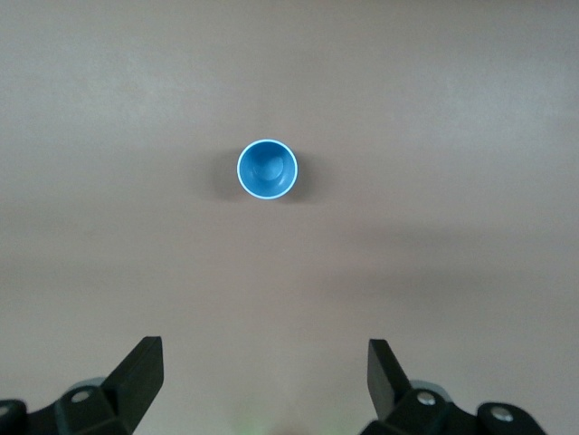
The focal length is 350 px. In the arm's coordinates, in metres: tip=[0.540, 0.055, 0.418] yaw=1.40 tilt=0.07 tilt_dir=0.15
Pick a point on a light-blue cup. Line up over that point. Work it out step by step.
Light-blue cup: pixel (266, 163)
Where the gripper would land: (277, 209)
Gap right in the image ≈ -0.016 m
Gap up in the image ≈ 0.075 m
Image right, in the arm's axes = (cos(yaw), sin(yaw)) = (cos(1.40), sin(1.40)) = (0.170, 0.985)
Image up, in the arm's axes = (-sin(yaw), cos(yaw)) = (-0.985, 0.170)
Move = gap right · image right + gap up · image up = -0.016 · (0.170, 0.985) + 0.075 · (-0.985, 0.170) = (-0.077, -0.003) m
New position = tip + move = (0.540, 0.055) + (-0.077, -0.003) = (0.463, 0.052) m
Distance to move = √((-0.077)² + (-0.003)²) = 0.077 m
Already lined up (within 0.02 m)? 0.077 ≥ 0.02, so no
